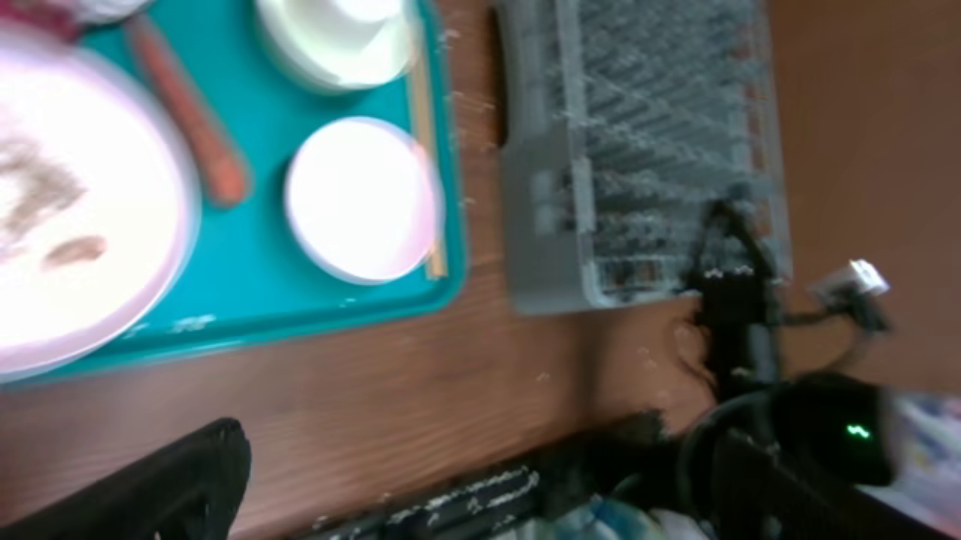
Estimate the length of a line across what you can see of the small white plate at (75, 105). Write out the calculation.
Real size: about 17.2 cm
Opposite edges: (99, 57), (99, 345)
Size in pixels = 345 - 57 = 288 px
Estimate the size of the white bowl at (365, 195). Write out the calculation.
Real size: about 12.3 cm
Opposite edges: (364, 117), (364, 284)
Size in pixels = 284 - 117 = 167 px
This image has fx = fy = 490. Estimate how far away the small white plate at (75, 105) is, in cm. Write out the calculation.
Distance = focal length * real size / size in pixels = 490 * 17.2 / 288 = 29.3 cm
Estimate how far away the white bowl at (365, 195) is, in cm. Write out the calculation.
Distance = focal length * real size / size in pixels = 490 * 12.3 / 167 = 36.1 cm
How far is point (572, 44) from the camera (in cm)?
44.4
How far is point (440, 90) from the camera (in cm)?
45.2
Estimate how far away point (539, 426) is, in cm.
51.4
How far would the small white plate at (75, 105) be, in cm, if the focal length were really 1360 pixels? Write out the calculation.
Distance = focal length * real size / size in pixels = 1360 * 17.2 / 288 = 81.2 cm
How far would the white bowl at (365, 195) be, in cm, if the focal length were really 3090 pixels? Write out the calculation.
Distance = focal length * real size / size in pixels = 3090 * 12.3 / 167 = 227.6 cm
